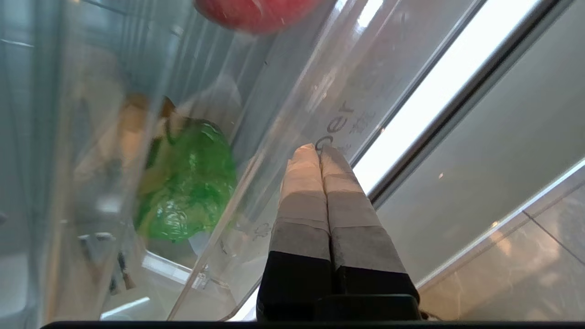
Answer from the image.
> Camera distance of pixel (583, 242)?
71.4cm
